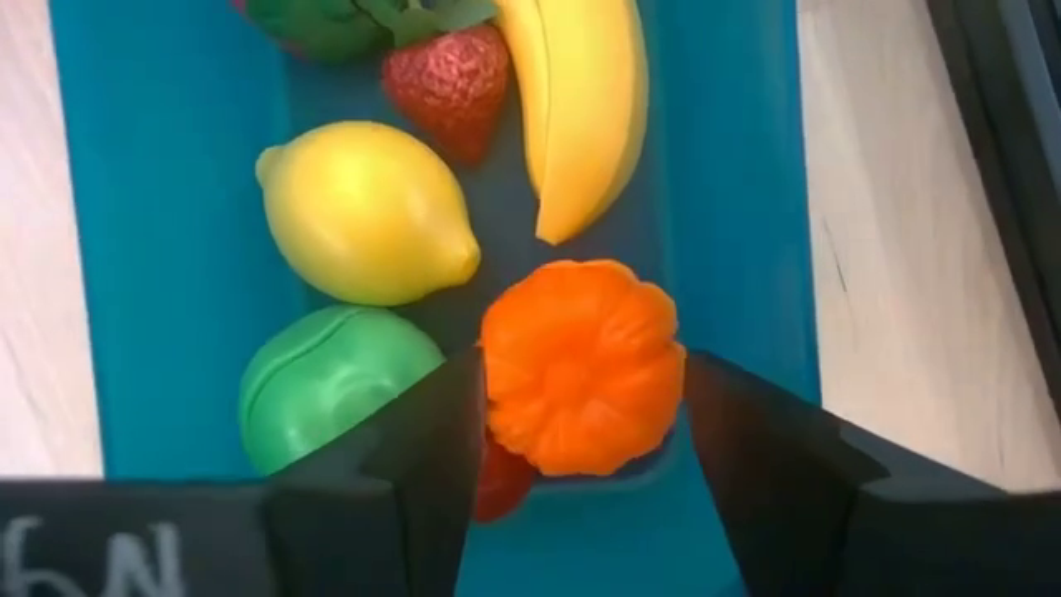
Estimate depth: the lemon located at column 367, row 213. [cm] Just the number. 11.7
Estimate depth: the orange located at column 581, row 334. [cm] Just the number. 12.1
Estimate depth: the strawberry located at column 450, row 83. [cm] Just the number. 12.9
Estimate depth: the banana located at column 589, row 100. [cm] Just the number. 12.5
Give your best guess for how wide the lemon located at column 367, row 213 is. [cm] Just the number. 4.7
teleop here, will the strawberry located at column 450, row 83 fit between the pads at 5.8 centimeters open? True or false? true
